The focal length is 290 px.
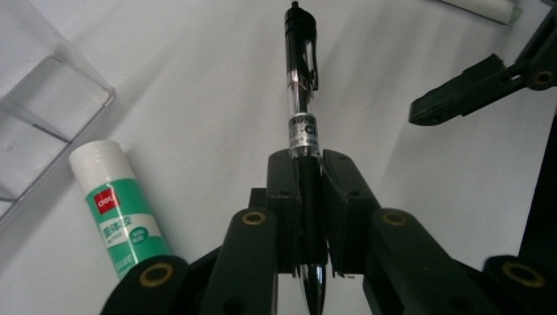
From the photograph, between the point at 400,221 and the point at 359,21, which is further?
the point at 359,21

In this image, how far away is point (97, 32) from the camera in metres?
0.198

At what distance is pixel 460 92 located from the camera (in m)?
0.119

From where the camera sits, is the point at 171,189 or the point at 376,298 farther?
the point at 171,189

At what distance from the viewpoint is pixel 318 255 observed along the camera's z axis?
8.1 centimetres

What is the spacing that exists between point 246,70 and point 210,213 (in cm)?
9.7

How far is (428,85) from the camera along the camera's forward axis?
0.627ft

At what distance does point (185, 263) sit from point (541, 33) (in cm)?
14.1

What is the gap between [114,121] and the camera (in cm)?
17.8

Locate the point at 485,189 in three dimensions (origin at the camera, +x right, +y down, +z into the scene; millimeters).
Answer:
(124, 19, 170)

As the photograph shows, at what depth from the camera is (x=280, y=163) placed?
92 millimetres

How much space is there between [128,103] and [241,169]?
0.283 feet

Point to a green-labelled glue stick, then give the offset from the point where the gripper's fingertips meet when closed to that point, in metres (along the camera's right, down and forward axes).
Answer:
(118,210), offset (-0.087, 0.018, 0.024)

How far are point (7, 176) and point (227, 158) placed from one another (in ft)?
0.422

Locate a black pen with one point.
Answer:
(301, 84)

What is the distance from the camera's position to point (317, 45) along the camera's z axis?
0.201 m

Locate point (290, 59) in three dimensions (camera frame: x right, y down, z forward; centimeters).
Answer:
(0.5, -4.0, 11.6)

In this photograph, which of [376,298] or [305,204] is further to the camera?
[305,204]

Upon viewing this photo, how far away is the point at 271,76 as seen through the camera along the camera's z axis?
0.626 ft
